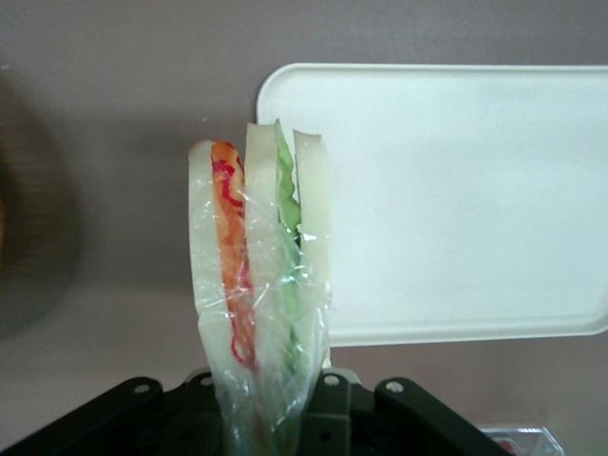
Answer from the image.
The spot at pixel (370, 264) is at a depth of 35 cm.
The image puts the spot at pixel (408, 153) at a depth of 32 cm.
The scene depth at the spot at pixel (105, 419) is 9 cm.
Of the spot at pixel (227, 277) and the spot at pixel (35, 347), the one nearer the lens is the spot at pixel (227, 277).
